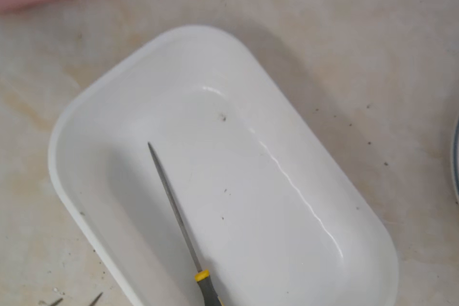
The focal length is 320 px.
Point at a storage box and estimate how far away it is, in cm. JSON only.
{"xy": [261, 207], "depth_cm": 27.8}
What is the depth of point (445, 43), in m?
0.308
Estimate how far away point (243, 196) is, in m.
0.279
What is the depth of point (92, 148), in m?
0.255
